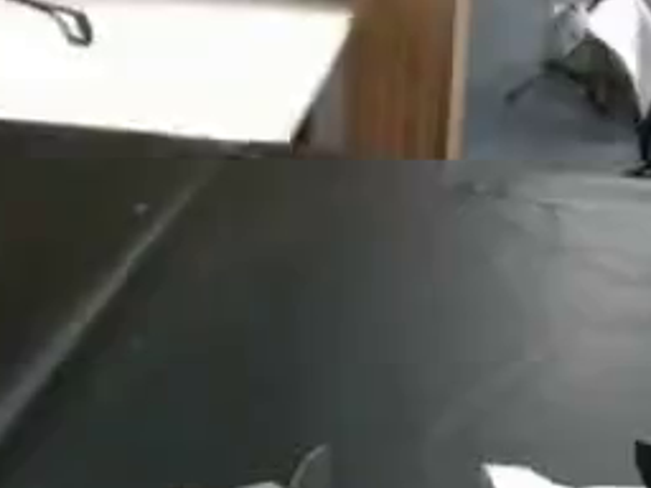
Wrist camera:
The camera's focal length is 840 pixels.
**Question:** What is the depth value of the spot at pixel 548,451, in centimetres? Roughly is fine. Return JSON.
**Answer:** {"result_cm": 31}

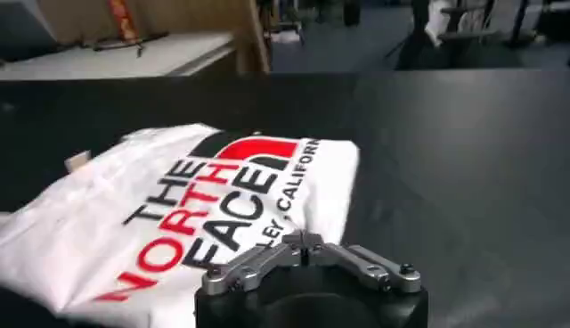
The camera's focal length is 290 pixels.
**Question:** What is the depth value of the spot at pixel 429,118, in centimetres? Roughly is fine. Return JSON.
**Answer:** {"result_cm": 35}

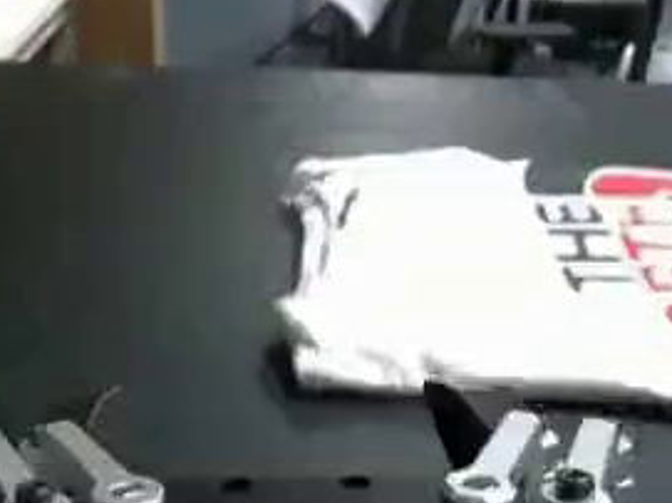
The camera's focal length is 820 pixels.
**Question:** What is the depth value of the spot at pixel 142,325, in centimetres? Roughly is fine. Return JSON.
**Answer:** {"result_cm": 39}

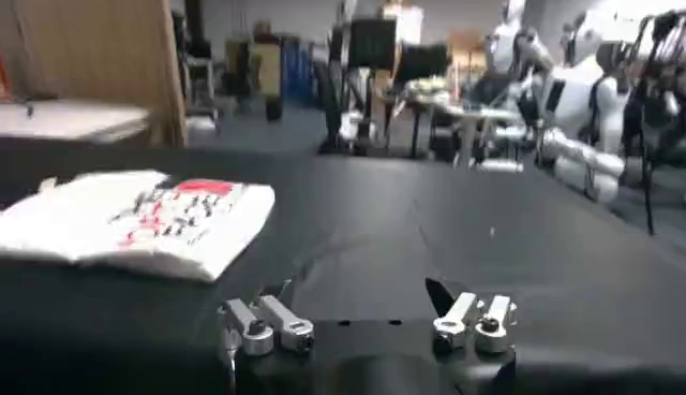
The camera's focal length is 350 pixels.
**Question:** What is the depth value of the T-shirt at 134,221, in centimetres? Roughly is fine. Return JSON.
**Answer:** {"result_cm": 41}

